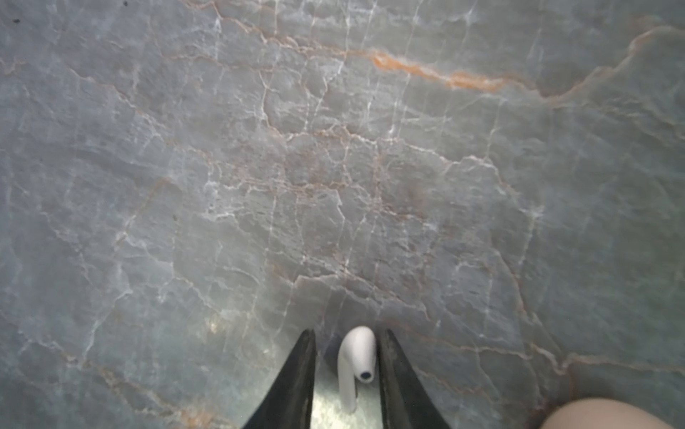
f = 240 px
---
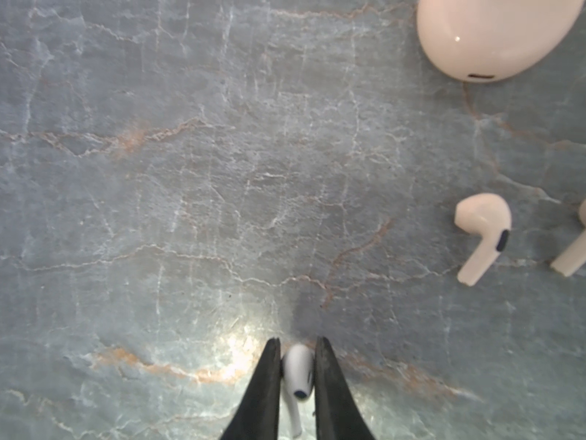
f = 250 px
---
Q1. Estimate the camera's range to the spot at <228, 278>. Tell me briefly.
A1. About 0.12 meters.

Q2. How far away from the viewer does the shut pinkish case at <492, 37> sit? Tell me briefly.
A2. 0.08 meters.

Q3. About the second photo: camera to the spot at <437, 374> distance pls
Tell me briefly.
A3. It's about 0.10 meters away.

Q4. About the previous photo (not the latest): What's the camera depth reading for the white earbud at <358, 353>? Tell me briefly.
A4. About 0.09 meters.

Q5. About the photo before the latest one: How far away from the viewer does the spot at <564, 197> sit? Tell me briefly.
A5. About 0.09 meters.

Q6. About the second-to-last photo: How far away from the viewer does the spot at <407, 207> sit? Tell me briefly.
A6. It's about 0.10 meters away.

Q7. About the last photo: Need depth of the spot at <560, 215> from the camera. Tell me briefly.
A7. Looks like 0.09 meters.

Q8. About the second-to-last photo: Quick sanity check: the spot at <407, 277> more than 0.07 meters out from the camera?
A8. Yes

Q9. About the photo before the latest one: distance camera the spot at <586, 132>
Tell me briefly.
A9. Roughly 0.09 meters.

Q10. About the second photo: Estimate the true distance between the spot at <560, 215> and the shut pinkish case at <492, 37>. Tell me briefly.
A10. Best guess: 0.07 meters.

